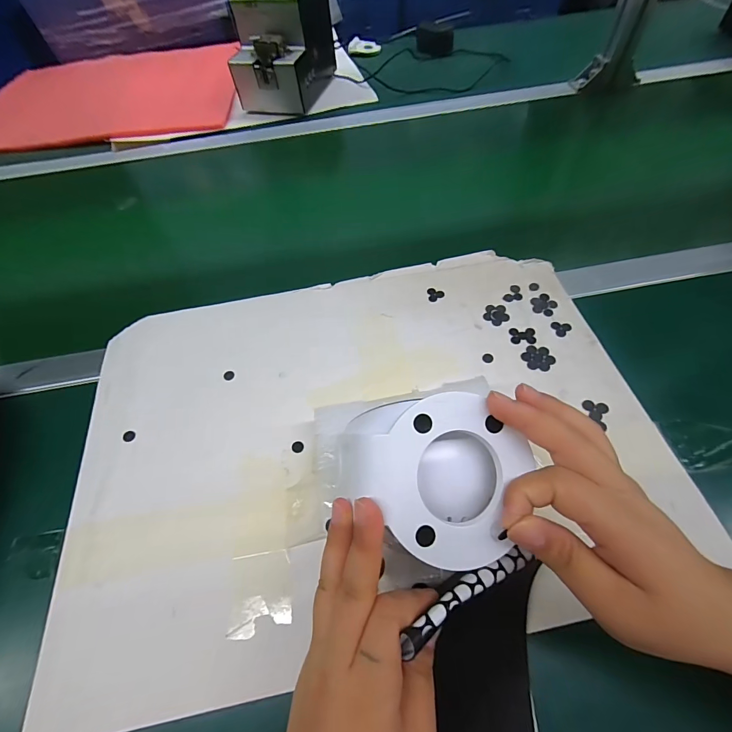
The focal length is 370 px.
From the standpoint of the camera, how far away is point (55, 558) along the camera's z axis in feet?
0.951

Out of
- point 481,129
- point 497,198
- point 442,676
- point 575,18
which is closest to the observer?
point 442,676

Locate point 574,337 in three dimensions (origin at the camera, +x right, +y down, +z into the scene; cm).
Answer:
(20.7, -2.8, 36.6)

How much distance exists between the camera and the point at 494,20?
3.151 ft

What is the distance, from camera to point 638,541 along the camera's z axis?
0.511ft

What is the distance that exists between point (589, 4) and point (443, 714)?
1584 millimetres

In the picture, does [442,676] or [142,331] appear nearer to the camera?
[442,676]

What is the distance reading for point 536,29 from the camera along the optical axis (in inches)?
34.51

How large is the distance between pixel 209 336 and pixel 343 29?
2.980ft

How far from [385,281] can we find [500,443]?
0.878 feet

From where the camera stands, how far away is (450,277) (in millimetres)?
417

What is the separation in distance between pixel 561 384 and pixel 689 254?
27.6 centimetres

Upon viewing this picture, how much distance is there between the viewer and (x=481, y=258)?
42.3 centimetres

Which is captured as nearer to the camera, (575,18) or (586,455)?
(586,455)

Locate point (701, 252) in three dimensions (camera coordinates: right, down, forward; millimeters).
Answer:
(397, -134, 436)

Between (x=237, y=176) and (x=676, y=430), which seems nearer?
(x=676, y=430)

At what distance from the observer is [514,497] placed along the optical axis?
178 millimetres

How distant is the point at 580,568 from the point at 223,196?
55.20 inches

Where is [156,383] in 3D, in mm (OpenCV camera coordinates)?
(-207, 17, 365)

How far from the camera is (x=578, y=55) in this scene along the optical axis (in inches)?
33.22

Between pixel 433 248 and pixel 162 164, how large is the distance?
903mm

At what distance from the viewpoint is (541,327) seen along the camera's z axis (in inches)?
14.83

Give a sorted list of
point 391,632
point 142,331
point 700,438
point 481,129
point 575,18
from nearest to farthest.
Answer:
1. point 391,632
2. point 700,438
3. point 142,331
4. point 575,18
5. point 481,129
